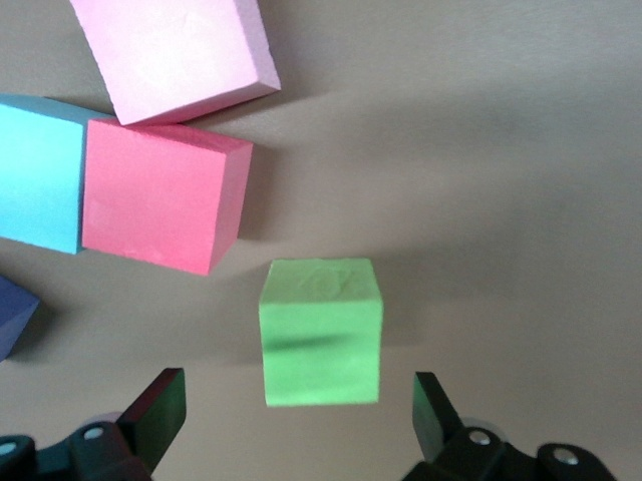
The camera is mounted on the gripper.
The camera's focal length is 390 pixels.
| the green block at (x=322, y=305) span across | 5.9 cm |
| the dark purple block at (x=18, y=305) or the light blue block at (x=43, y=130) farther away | The dark purple block |
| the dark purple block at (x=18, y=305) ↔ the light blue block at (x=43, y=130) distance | 13.6 cm |
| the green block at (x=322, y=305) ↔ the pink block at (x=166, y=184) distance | 9.0 cm |
